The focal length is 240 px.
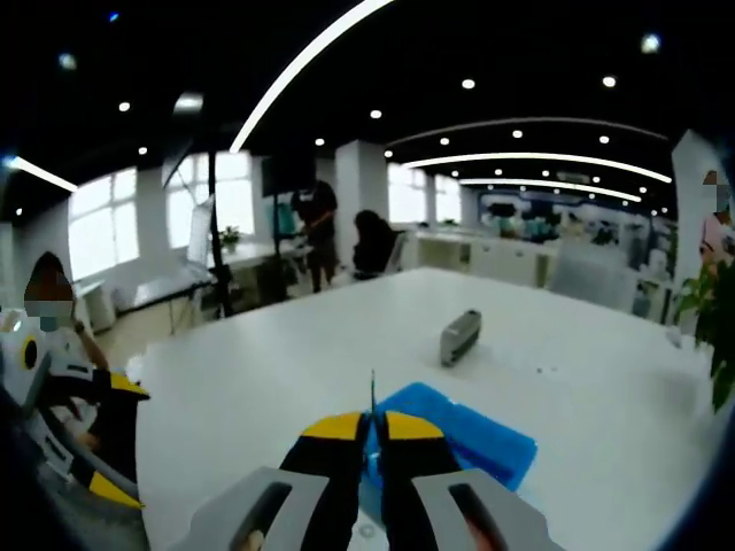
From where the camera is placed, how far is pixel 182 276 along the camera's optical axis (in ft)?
2.296

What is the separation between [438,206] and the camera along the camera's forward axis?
5.305 m

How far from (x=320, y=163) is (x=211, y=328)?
181.26 inches

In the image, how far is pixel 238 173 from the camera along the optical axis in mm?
3511

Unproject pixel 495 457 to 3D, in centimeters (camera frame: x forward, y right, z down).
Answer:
(19.4, 13.6, 17.8)

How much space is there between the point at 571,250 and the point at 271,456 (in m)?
1.630

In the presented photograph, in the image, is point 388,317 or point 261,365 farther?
point 388,317

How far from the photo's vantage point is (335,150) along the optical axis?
3891 millimetres

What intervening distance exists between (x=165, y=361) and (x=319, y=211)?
2.125 m

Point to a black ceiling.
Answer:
(482,39)

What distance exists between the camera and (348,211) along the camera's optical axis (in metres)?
3.985

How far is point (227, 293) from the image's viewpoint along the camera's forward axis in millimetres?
773

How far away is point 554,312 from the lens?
580mm

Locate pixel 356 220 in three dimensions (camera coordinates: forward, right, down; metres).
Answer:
(1.789, -0.103, -0.549)

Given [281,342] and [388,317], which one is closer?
[281,342]

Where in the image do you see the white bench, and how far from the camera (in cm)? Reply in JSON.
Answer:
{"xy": [265, 346], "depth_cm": 47.6}

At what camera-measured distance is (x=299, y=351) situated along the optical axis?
458 mm

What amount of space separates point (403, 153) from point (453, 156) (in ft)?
3.654

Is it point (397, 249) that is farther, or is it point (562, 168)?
point (562, 168)
